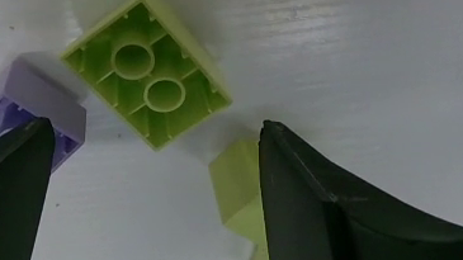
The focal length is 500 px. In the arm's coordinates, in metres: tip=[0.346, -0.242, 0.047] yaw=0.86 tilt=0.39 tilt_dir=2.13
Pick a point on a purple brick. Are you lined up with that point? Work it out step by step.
Purple brick: at (22, 97)
Spot straight below the gripper: (144, 110)
Gap right in the image ≈ -0.037 m
Gap up in the image ≈ 0.006 m
Image right, in the arm's axes = (cos(yaw), sin(yaw)) = (cos(0.86), sin(0.86)) = (0.652, 0.758)
Image up, in the arm's axes = (-sin(yaw), cos(yaw)) = (-0.758, 0.652)
Move = gap right * image right + gap up * image up = -0.037 * (0.652, 0.758) + 0.006 * (-0.758, 0.652) = (-0.029, -0.024) m
Goal = tip + move = (0.346, -0.242) + (-0.029, -0.024) = (0.317, -0.266) m
Length of the move = sqrt((-0.029)^2 + (-0.024)^2) = 0.038 m
Lined up (within 0.02 m)? 0.038 >= 0.02, so no
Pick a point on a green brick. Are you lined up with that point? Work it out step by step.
Green brick: at (140, 58)
Spot straight below the gripper: (144, 110)
Gap right in the image ≈ -0.001 m
Gap up in the image ≈ 0.018 m
Image right, in the arm's axes = (cos(yaw), sin(yaw)) = (cos(0.86), sin(0.86)) = (0.652, 0.758)
Image up, in the arm's axes = (-sin(yaw), cos(yaw)) = (-0.758, 0.652)
Move = gap right * image right + gap up * image up = -0.001 * (0.652, 0.758) + 0.018 * (-0.758, 0.652) = (-0.014, 0.011) m
Goal = tip + move = (0.346, -0.242) + (-0.014, 0.011) = (0.332, -0.231) m
Length of the move = sqrt((-0.014)^2 + 0.011^2) = 0.018 m
Lined up (within 0.02 m)? 0.018 < 0.02, so yes
